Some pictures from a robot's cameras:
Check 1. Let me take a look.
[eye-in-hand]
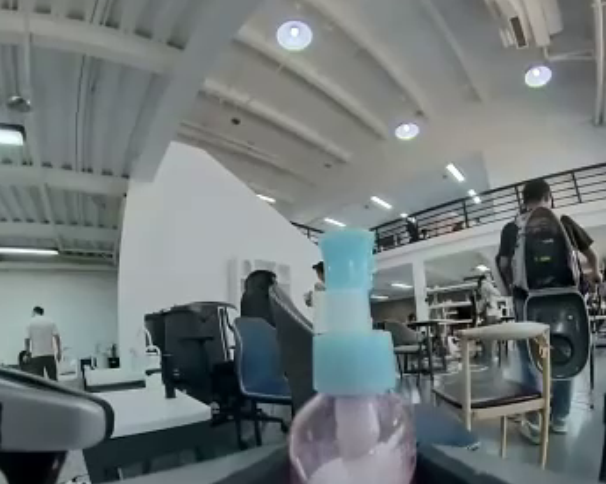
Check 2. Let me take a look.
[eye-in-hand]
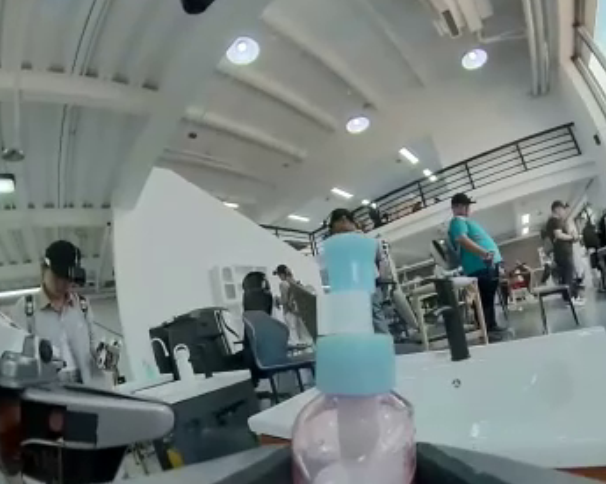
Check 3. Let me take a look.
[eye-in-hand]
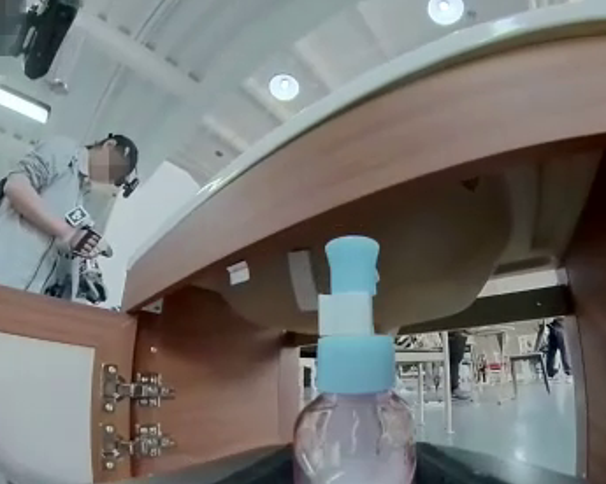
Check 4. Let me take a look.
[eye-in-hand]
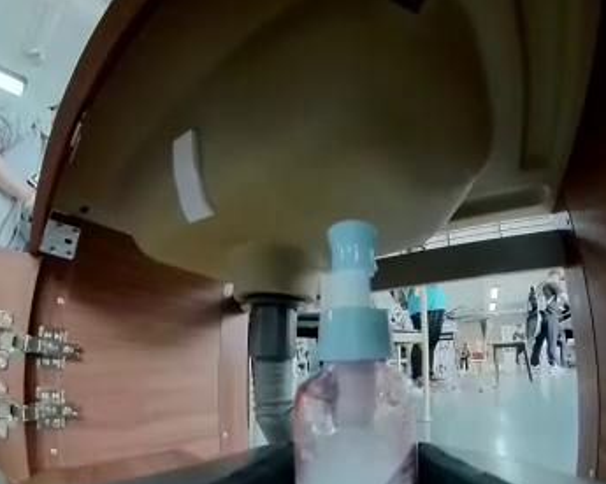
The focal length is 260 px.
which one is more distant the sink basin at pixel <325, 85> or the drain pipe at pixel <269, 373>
The drain pipe
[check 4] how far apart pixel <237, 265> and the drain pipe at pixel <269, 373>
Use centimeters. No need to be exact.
9 centimeters
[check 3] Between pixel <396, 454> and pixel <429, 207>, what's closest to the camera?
Pixel <396, 454>
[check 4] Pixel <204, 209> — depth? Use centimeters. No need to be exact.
19 centimeters
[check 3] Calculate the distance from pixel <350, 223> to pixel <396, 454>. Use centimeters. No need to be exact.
17 centimeters
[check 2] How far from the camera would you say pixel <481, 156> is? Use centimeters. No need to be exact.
524 centimeters
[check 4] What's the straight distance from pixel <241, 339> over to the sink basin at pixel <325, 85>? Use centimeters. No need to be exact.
48 centimeters
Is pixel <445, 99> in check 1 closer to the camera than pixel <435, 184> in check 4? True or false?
False
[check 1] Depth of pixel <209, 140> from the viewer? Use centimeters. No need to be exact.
702 centimeters
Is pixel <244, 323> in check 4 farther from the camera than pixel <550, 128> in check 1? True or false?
False
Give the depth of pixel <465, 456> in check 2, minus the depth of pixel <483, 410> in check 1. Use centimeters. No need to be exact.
-56 centimeters
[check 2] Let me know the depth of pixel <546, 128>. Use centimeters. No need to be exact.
423 centimeters
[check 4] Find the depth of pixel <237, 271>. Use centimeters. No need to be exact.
22 centimeters
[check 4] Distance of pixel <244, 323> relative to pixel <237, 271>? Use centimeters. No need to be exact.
35 centimeters
